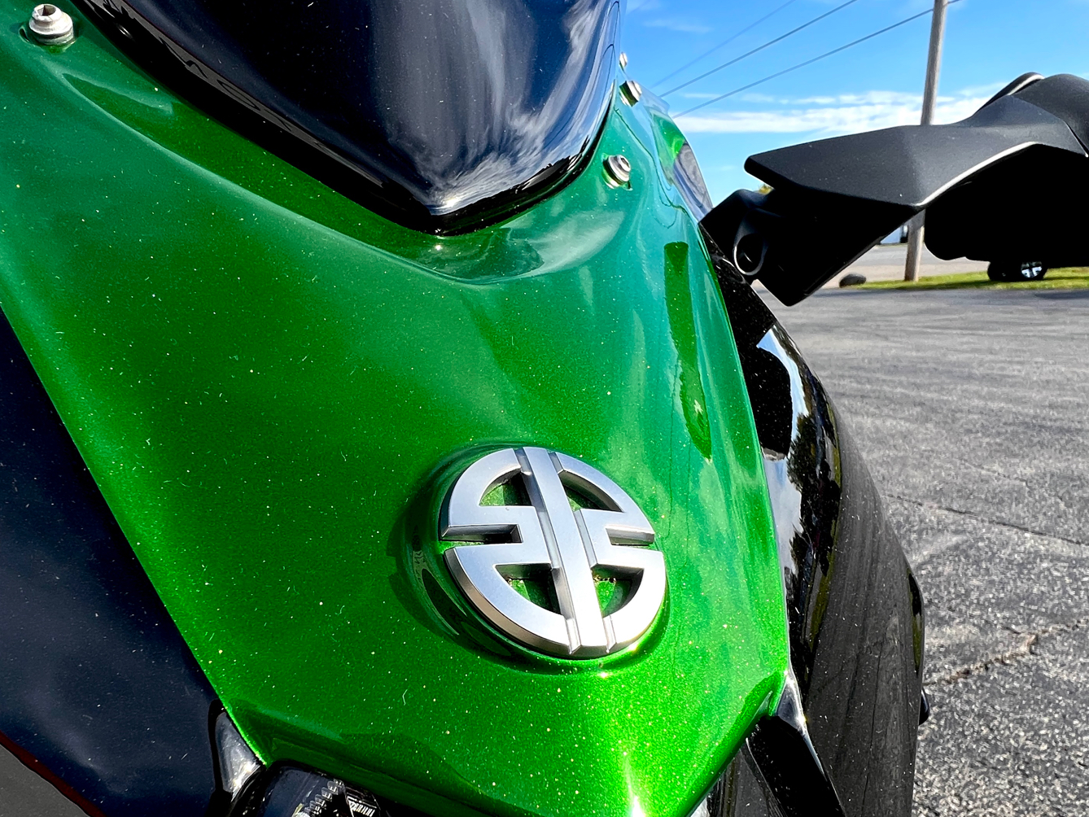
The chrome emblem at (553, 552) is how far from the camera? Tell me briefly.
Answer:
Maybe 37.7 cm.
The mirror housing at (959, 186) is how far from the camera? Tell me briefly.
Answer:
Maybe 65.7 cm.
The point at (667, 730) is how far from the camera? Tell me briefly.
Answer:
Maybe 37.3 cm.
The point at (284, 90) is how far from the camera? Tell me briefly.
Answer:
Maybe 50.0 cm.
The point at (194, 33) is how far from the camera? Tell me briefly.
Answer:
Maybe 50.7 cm.
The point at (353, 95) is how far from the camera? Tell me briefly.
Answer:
Maybe 49.9 cm.
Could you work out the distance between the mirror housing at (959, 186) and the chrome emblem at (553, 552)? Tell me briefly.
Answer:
Around 38.9 cm, point to point.
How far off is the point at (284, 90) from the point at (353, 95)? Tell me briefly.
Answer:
Approximately 2.6 cm.
